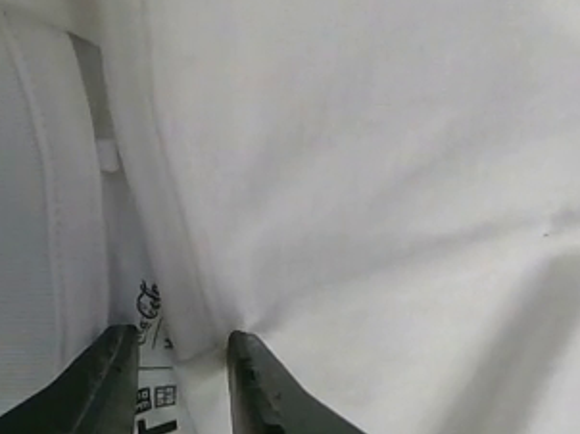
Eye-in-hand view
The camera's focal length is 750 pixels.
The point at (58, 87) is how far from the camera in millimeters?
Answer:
That's 128 millimeters.
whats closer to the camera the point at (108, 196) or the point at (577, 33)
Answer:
The point at (108, 196) is the nearer one.
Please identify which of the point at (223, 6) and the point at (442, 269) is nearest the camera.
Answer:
the point at (223, 6)
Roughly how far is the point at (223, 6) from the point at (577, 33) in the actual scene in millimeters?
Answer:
About 76 millimeters.
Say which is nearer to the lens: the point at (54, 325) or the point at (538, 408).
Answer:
The point at (54, 325) sits closer.
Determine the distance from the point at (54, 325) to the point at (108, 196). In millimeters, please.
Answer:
About 27 millimeters, straight-line.
